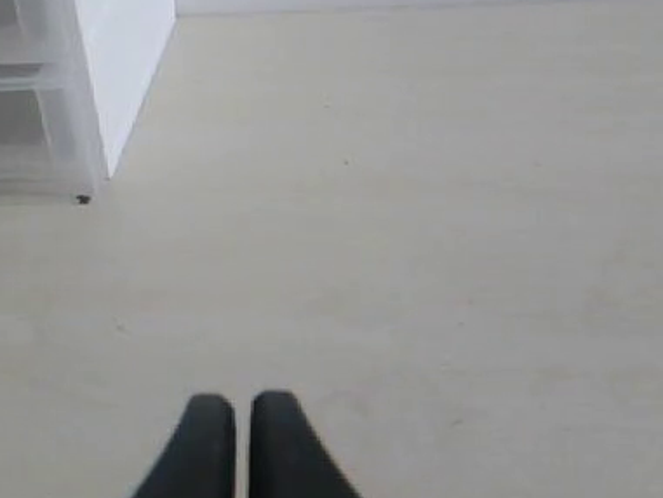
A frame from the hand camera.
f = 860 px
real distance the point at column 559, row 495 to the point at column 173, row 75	407 mm
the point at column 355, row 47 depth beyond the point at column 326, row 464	546 mm
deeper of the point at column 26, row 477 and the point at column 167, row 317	the point at column 167, row 317
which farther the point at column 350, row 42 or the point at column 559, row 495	the point at column 350, row 42
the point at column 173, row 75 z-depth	613 mm
